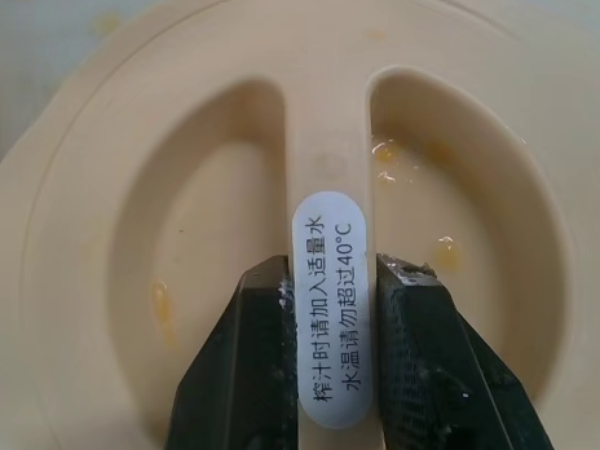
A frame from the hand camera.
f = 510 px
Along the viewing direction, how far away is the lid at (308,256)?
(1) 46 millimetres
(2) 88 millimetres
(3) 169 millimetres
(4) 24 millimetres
2
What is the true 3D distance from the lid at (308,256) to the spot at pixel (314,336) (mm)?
14 millimetres
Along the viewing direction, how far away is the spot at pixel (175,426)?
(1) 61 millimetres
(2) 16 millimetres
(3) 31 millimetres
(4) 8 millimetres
1
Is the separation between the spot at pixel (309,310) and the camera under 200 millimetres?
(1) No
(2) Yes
2
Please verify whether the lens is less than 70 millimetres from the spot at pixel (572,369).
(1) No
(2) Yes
1
